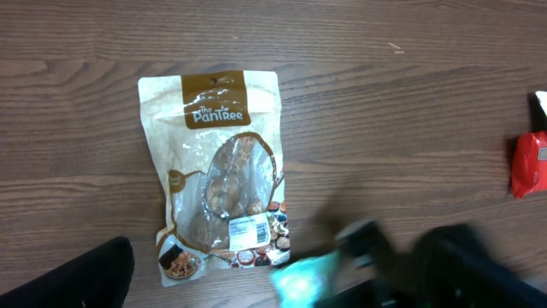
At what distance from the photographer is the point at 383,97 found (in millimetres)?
368

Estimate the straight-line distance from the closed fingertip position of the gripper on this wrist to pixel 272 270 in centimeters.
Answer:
27.5

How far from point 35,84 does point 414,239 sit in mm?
495

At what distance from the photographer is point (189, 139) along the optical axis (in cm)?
28.6

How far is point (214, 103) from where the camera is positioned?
299 mm

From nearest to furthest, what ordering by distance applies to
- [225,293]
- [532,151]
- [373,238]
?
[373,238], [225,293], [532,151]

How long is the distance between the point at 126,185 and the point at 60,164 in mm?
69

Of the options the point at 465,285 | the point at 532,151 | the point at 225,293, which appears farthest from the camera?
the point at 532,151

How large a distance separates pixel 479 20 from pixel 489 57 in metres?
0.056

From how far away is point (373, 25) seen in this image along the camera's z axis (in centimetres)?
36.1

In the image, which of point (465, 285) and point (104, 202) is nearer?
point (465, 285)

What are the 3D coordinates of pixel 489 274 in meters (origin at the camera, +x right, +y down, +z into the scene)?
(0.052, 0.029, 0.066)

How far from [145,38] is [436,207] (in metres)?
0.433

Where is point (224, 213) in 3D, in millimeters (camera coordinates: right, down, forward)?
(-56, 64, 306)

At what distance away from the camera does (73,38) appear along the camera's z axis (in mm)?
292

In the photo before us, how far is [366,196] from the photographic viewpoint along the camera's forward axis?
36.8 centimetres

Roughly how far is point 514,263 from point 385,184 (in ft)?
0.850

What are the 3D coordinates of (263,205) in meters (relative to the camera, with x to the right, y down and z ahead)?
(-0.013, 0.059, 0.323)

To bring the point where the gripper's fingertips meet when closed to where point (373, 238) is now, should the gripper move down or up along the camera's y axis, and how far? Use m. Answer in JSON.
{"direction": "down", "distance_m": 0.050}

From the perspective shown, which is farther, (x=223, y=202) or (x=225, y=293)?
(x=225, y=293)

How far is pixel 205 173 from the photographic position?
0.295 m

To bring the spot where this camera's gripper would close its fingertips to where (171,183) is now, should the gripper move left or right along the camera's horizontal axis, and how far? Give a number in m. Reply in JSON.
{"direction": "left", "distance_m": 0.106}

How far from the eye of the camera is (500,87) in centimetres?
40.5

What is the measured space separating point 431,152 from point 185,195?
330 millimetres

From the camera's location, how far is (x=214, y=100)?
0.299m

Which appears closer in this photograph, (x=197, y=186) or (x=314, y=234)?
(x=197, y=186)

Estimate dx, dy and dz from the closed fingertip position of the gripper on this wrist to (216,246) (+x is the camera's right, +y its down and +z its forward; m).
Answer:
(-0.063, 0.067, 0.209)
